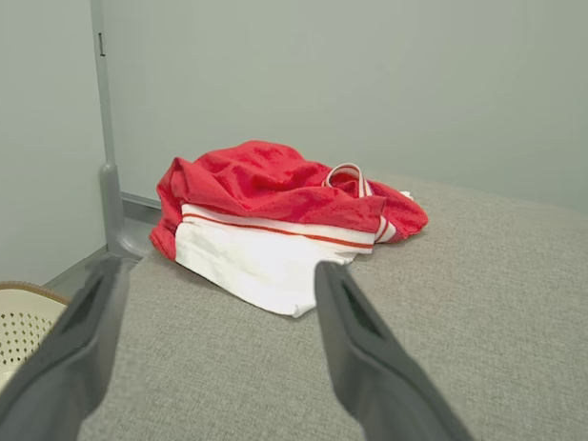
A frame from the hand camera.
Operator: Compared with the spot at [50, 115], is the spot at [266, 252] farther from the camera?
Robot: No.
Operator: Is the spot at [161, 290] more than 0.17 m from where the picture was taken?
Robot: Yes.
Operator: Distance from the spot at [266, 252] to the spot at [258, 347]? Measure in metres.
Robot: It's about 0.079 m.
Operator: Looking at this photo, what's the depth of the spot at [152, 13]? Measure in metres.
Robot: Somewhere near 0.874 m.
